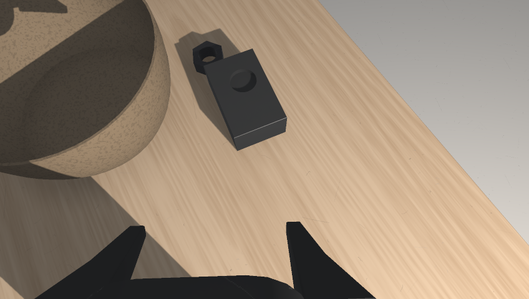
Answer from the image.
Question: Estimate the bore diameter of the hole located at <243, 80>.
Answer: 33 millimeters

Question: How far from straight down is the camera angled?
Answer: 21 deg

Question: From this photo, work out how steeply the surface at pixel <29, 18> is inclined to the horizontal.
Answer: 80 deg

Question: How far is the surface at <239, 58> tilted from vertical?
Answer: 90 deg

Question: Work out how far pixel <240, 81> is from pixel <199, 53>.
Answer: 81 millimeters

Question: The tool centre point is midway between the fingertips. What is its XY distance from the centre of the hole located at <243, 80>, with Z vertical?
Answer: 195 millimeters

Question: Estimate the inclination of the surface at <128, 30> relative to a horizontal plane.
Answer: 71 deg

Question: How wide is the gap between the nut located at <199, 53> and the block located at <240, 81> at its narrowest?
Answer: 9 millimeters

